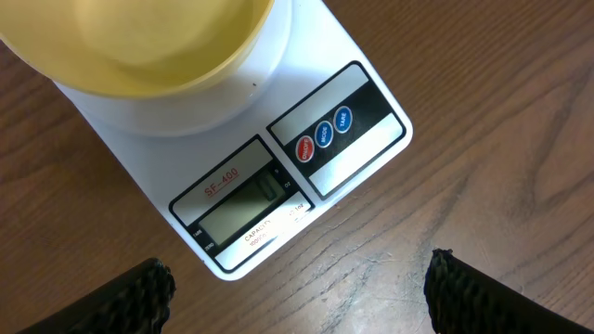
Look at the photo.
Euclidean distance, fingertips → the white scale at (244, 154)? Approximately 95mm
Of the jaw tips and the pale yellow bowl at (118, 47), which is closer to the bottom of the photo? The jaw tips
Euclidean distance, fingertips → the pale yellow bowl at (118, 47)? Approximately 144mm
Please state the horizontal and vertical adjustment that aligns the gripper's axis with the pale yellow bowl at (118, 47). Left 92mm, then up 60mm
